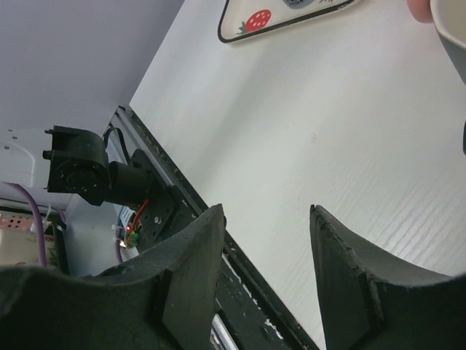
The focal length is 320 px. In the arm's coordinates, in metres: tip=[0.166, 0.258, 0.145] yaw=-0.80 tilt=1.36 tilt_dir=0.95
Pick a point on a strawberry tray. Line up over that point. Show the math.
Strawberry tray: at (252, 17)
Where the gripper would land: (378, 250)
Gap right in the image ≈ -0.134 m
Gap up in the image ≈ 0.344 m
Image right, in the arm's axes = (cos(yaw), sin(yaw)) = (cos(-0.80), sin(-0.80)) = (0.697, -0.717)
Image up, in the arm's axes = (-sin(yaw), cos(yaw)) = (0.717, 0.697)
Move = gap right × image right + gap up × image up = -0.134 × (0.697, -0.717) + 0.344 × (0.717, 0.697) = (0.153, 0.336) m
New position = tip + move = (0.166, 0.258) + (0.153, 0.336) = (0.319, 0.594) m
Distance to move = √(0.153² + 0.336²) = 0.369 m
Lined up before the move (within 0.02 m)? 0.369 ≥ 0.02, so no
